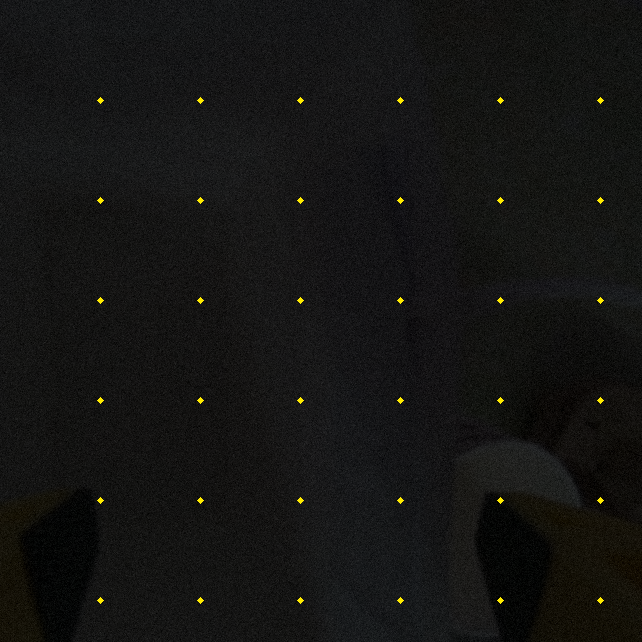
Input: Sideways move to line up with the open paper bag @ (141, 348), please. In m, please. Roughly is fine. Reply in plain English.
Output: Roughly 0.10 m to the left.
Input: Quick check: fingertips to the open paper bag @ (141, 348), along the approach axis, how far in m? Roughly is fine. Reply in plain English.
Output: 0.22 m.
